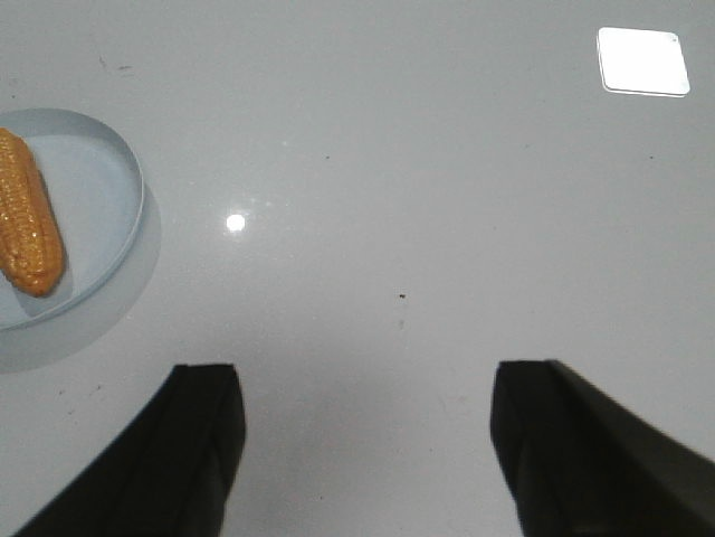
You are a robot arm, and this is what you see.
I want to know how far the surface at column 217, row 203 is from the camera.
42 cm
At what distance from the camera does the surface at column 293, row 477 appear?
33 cm
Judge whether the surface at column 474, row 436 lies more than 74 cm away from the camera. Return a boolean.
False
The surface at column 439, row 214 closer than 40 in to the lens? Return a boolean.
True
